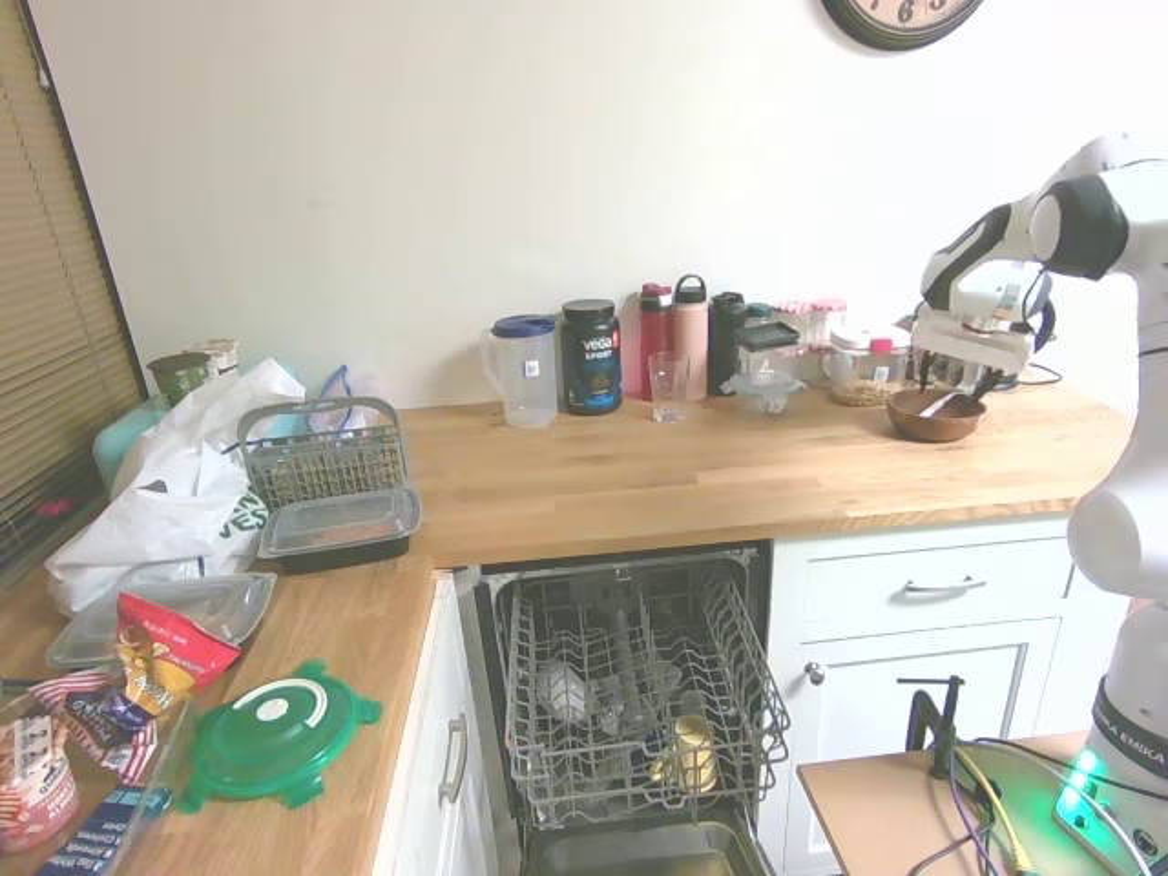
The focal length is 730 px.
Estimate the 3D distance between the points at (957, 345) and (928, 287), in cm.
21.1
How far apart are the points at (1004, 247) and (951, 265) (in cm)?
10.6
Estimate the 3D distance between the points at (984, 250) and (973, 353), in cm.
34.6
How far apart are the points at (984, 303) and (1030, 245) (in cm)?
19.4
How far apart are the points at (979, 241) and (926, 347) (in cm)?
34.8
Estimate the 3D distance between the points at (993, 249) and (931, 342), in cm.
34.9
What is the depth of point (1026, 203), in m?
0.92
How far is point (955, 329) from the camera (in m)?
1.27
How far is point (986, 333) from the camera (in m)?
1.24
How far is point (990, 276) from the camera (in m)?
1.09
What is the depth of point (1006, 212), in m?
0.95
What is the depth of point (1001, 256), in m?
0.97
